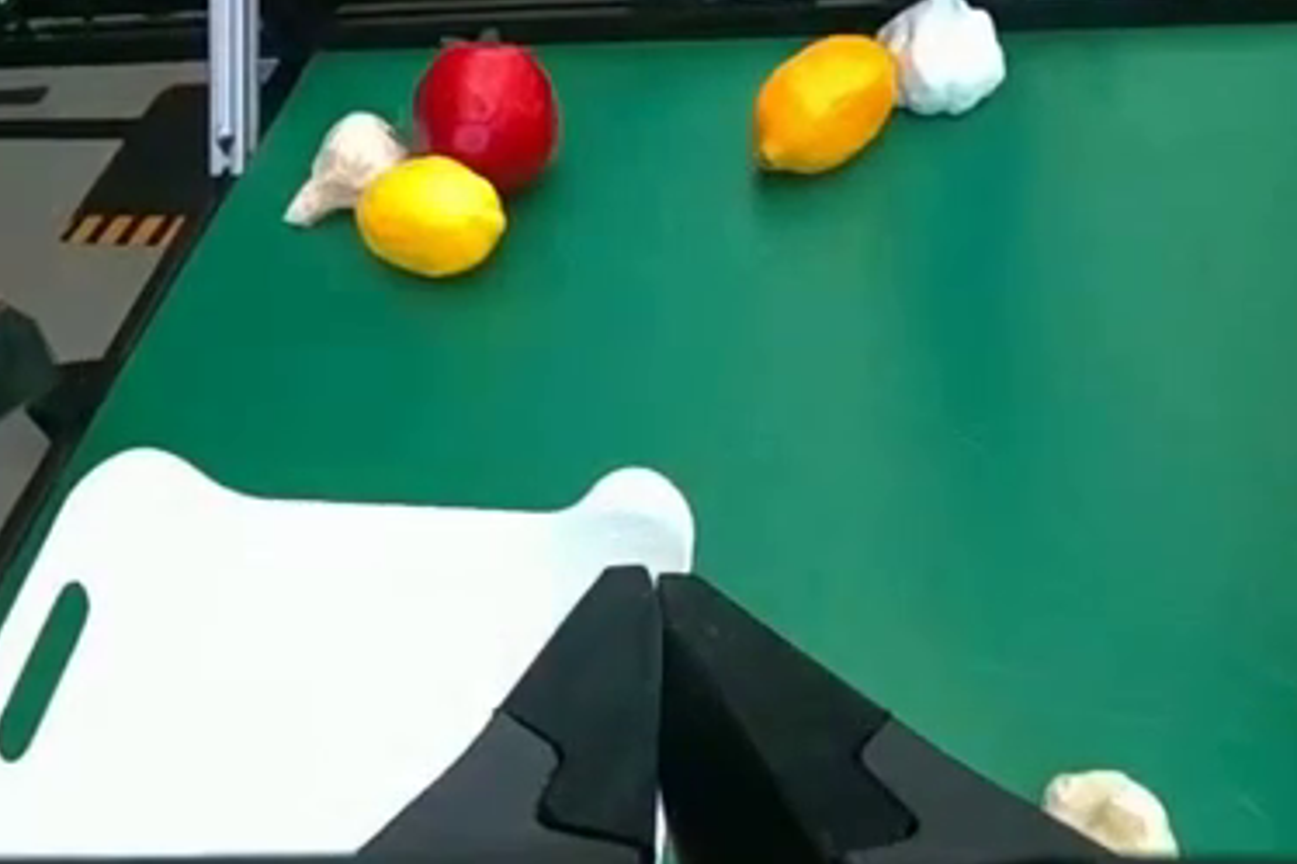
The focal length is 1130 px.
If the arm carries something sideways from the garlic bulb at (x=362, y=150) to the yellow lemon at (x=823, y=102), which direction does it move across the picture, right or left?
right
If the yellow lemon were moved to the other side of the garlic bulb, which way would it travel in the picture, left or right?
left
